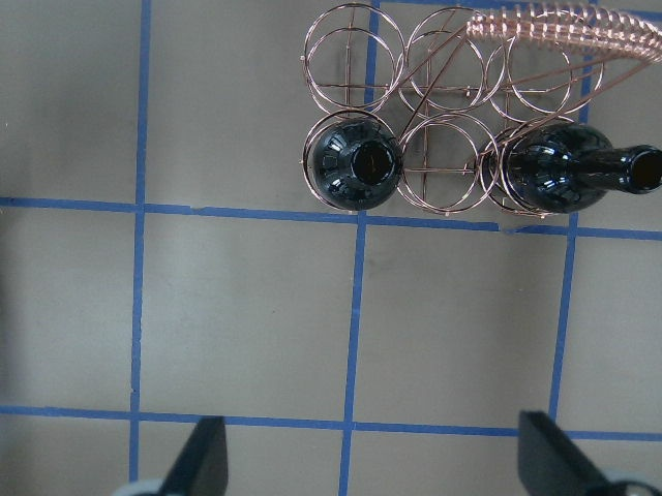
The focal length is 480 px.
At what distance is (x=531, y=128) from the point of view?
0.35 metres

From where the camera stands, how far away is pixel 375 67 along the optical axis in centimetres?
51.2

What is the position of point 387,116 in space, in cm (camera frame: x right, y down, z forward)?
(5.4, -13.9, 51.5)

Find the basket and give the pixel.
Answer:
(444, 103)

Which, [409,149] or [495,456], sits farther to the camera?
[495,456]

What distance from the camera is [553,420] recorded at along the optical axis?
0.55 meters

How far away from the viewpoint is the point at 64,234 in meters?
0.52

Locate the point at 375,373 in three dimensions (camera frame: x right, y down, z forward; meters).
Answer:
(0.044, 0.146, 0.543)

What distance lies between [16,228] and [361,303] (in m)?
0.39

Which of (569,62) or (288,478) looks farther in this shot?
(288,478)

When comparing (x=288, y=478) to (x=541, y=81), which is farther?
(x=288, y=478)

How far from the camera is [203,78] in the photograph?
508 millimetres

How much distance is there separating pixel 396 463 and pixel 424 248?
252 mm

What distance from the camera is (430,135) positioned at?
516 mm

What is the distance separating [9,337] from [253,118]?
1.205ft

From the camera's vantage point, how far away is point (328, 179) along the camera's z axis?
358 millimetres

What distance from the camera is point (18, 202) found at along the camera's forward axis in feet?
1.70

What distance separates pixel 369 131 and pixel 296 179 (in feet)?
0.58
